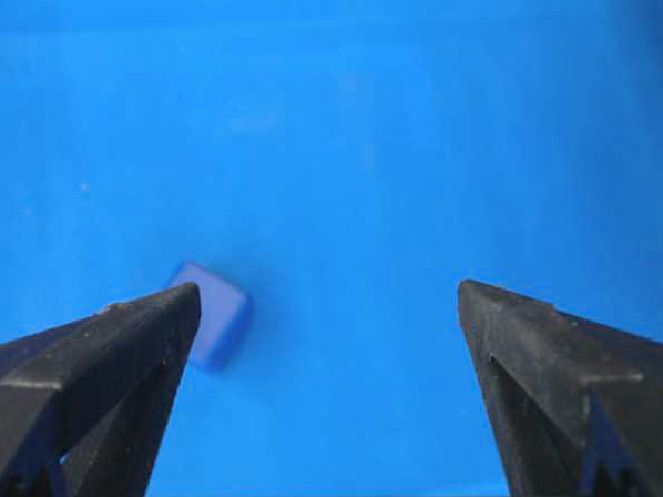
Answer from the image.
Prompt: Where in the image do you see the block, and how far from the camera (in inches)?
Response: <210, 313>, 13.9 inches

